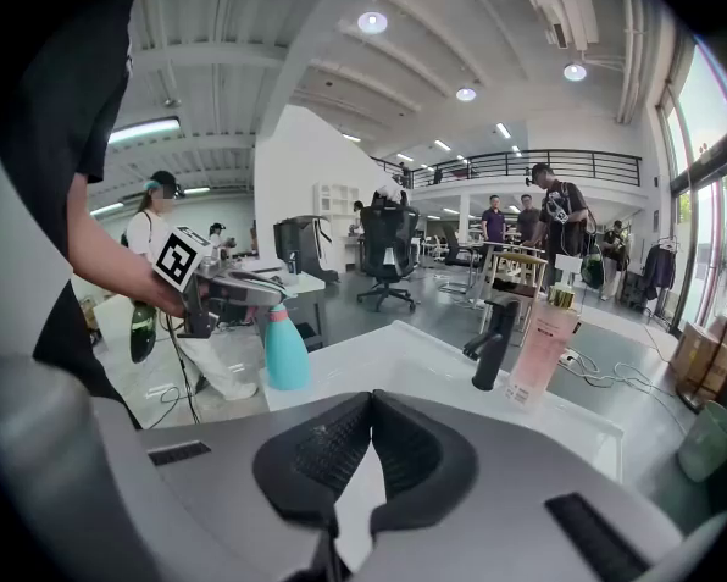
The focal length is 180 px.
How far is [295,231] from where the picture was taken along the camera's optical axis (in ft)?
8.24

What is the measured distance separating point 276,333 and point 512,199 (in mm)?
7342

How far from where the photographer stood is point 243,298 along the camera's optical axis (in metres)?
0.22

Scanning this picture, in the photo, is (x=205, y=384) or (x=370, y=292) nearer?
(x=205, y=384)

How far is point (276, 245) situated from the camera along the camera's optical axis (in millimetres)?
2725

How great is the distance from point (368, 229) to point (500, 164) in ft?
20.91

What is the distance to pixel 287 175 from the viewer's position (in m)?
2.82

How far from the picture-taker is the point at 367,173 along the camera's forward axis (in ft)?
13.40

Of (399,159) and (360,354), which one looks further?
(399,159)

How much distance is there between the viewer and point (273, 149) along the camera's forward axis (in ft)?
8.06

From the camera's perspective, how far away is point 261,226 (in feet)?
8.55

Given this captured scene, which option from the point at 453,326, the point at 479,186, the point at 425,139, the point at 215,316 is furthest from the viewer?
the point at 425,139

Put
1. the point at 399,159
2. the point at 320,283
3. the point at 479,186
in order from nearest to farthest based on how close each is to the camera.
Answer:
1. the point at 320,283
2. the point at 479,186
3. the point at 399,159

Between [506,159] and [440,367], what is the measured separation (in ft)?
22.93

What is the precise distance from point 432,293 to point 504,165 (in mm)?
5529

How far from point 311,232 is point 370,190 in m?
2.44

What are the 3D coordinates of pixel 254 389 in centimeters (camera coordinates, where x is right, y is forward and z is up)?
(-87.0, 123.9, -77.3)

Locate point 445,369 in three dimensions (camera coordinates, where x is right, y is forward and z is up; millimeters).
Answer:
(184, 373, -175)

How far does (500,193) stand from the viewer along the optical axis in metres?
4.45

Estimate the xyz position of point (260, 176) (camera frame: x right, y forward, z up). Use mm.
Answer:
(-1584, 2401, 1765)

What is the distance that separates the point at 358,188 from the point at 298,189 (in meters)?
1.51

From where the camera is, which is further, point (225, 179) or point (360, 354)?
point (225, 179)

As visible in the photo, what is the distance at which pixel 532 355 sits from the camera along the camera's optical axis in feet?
0.70
